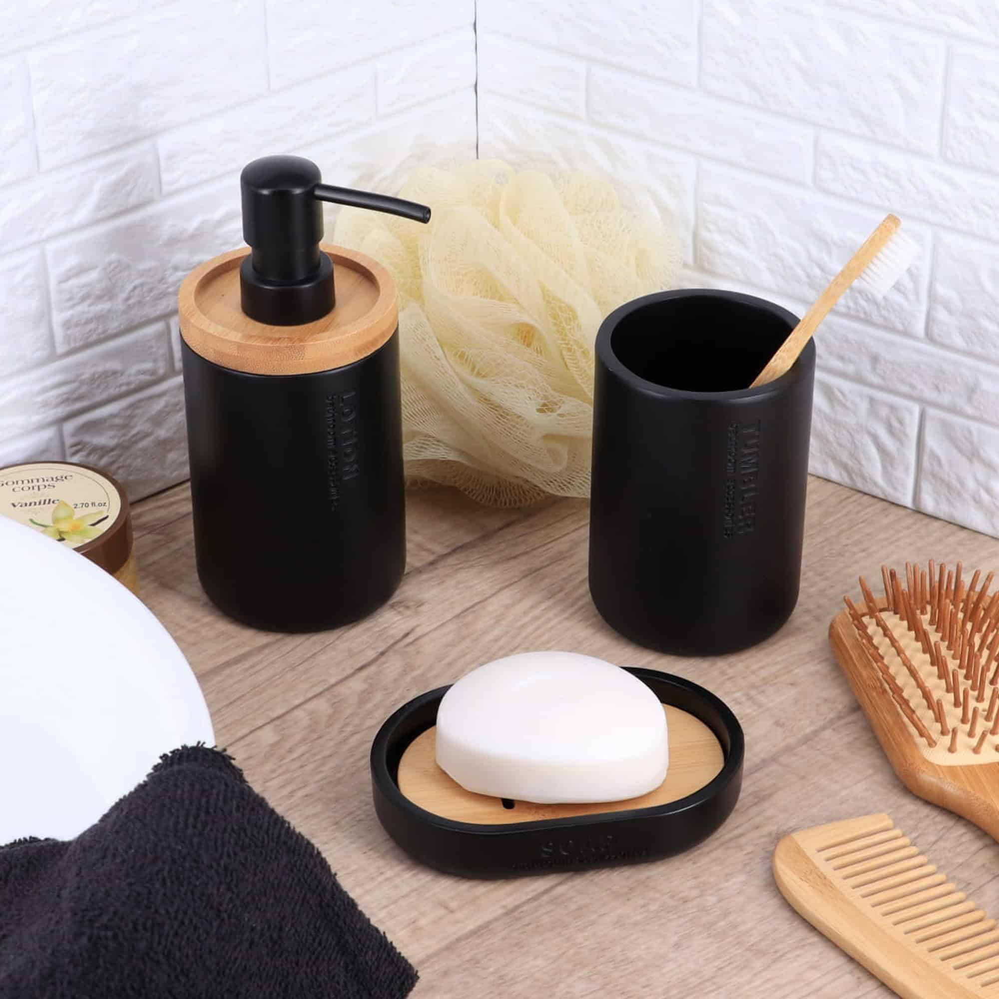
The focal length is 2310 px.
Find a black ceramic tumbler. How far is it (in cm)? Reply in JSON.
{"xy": [697, 471], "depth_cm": 74.1}
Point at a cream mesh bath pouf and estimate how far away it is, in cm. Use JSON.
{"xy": [508, 319], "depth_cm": 82.2}
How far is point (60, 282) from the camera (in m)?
0.821
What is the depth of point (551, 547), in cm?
85.3
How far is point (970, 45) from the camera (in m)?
0.780
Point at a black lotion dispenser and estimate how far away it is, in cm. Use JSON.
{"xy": [294, 411], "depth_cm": 75.0}
